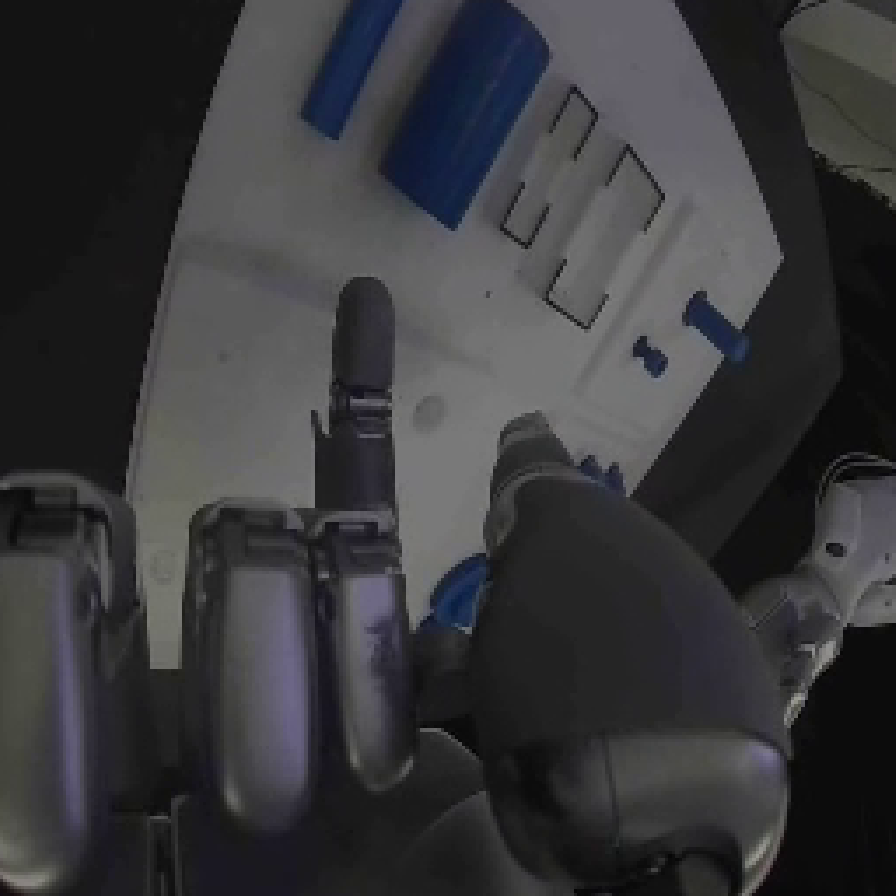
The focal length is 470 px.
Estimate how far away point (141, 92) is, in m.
0.117
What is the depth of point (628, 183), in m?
0.188
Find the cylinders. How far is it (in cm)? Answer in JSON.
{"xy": [460, 103], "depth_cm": 13.3}
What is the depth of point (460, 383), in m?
0.236
